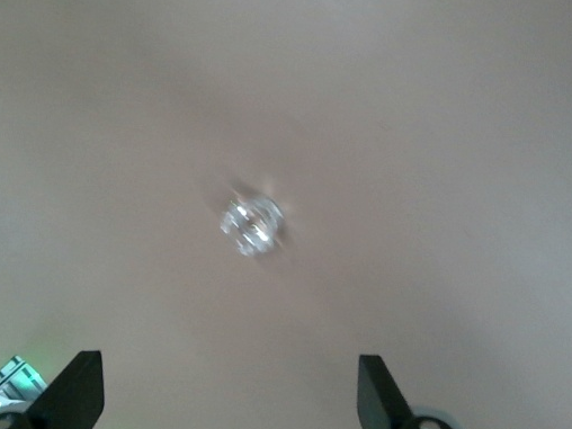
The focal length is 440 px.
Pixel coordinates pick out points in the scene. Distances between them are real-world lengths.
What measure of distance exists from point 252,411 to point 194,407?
7.5 cm

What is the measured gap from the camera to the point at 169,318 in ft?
1.691

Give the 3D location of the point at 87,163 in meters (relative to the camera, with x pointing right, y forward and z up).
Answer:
(-0.232, 0.494, 0.059)

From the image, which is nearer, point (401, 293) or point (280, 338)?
point (401, 293)

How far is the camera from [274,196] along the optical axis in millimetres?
458

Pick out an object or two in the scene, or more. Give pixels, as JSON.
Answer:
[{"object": "glass", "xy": [251, 221]}]

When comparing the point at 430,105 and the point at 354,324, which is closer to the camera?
the point at 430,105

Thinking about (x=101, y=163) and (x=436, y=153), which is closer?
(x=436, y=153)

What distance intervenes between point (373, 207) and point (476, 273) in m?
0.118

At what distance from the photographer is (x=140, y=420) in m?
0.557

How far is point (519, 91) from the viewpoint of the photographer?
1.286ft

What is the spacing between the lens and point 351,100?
0.422 m

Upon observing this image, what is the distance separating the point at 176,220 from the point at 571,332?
1.357 feet

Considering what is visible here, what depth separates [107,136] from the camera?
48.3cm

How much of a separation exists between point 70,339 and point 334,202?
0.388 meters

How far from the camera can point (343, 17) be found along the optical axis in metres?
0.407

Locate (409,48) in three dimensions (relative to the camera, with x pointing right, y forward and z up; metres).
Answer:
(0.113, 0.402, 0.152)

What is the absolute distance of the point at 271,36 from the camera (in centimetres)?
42.4
